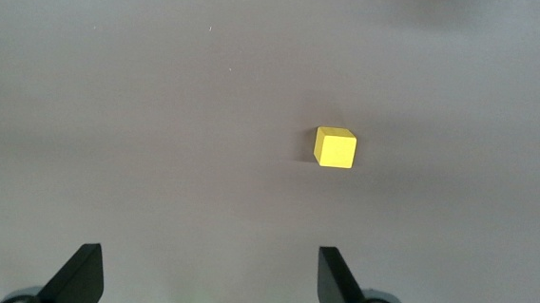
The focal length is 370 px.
Prompt: Would a 0.2 metres advance of the TCP along its approach vector fall short of the yellow block?
Response: Yes.

Prompt: Give the lateral move that would center the gripper on the yellow block. Roughly is fine.
Response: Right: 0.16 metres.

